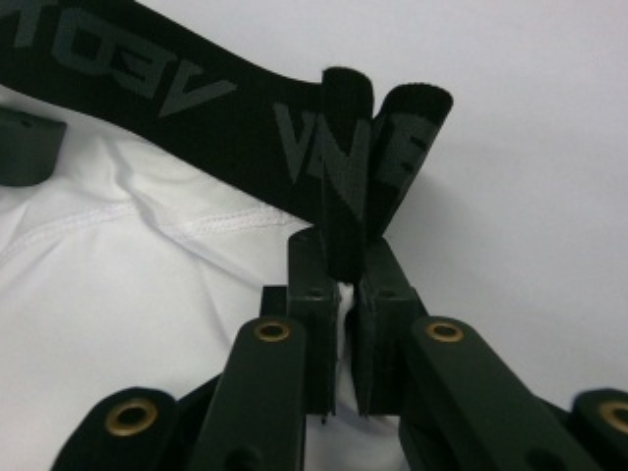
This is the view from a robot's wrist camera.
The difference in camera distance, pixel (157, 285) minus pixel (371, 409), is 0.02 metres.
From pixel (424, 138) to pixel (450, 413) it is 0.05 metres.
The range from the camera to pixel (450, 413) is 0.05 metres.
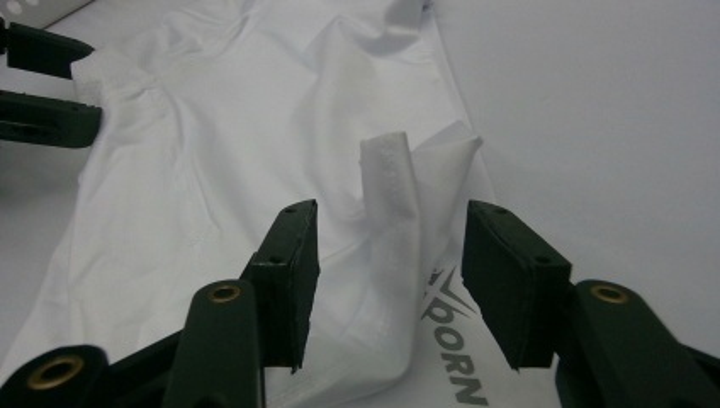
The difference in camera distance, pixel (352, 123) minus pixel (226, 249), is 0.04 metres.
From pixel (230, 245) to pixel (532, 381) it is 0.13 metres.
The range from the camera to pixel (532, 381) is 0.13 metres.
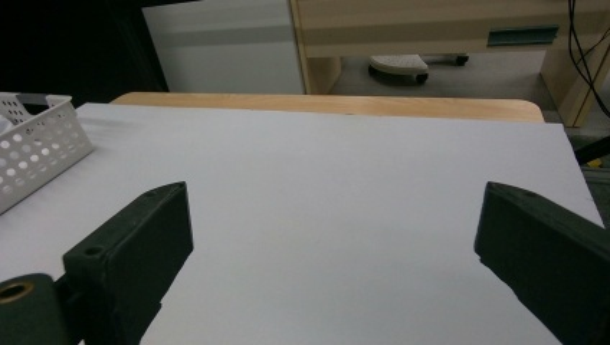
The difference in camera distance, pixel (38, 40) minus pixel (41, 155), is 0.73 metres.
From pixel (38, 40) to pixel (169, 311) it is 1.38 metres.
The range from the camera to pixel (114, 125) is 0.54 metres.
